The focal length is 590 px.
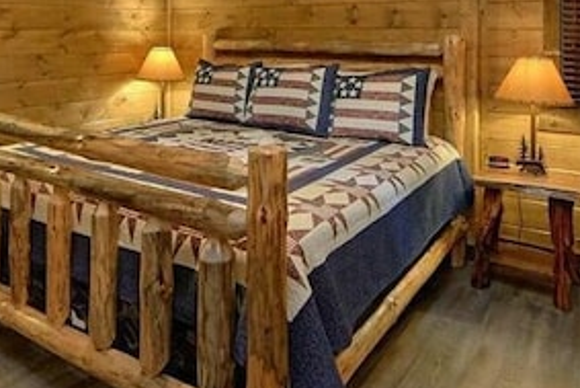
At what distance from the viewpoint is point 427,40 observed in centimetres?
355

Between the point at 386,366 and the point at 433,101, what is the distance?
1.71 meters

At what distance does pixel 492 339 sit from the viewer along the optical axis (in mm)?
2693

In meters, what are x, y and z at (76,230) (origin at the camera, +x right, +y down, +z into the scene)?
(-0.73, 0.12, 1.97)

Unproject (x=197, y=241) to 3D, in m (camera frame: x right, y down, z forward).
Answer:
(-0.27, 0.13, 1.69)

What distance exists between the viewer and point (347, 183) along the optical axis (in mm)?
2244

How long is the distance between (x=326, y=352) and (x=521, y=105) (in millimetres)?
2366

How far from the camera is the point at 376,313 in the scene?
218cm

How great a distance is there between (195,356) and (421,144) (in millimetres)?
1759

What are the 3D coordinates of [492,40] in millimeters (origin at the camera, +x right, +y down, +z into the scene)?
(1150, -896, 3446)

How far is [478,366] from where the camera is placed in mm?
2484

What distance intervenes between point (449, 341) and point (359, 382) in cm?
54

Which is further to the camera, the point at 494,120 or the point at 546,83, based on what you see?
the point at 494,120

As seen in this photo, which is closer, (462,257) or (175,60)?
(462,257)

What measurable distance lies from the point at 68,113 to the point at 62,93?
0.15 meters

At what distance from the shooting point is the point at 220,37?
419 cm

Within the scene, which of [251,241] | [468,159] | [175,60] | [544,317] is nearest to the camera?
[251,241]

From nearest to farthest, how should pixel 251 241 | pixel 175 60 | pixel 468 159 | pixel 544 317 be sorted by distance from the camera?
pixel 251 241, pixel 544 317, pixel 468 159, pixel 175 60

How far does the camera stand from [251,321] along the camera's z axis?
4.91 feet

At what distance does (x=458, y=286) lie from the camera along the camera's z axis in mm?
3228

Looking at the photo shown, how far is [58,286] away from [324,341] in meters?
0.96

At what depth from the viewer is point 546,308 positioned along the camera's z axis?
2.99m

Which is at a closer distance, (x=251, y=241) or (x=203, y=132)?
(x=251, y=241)
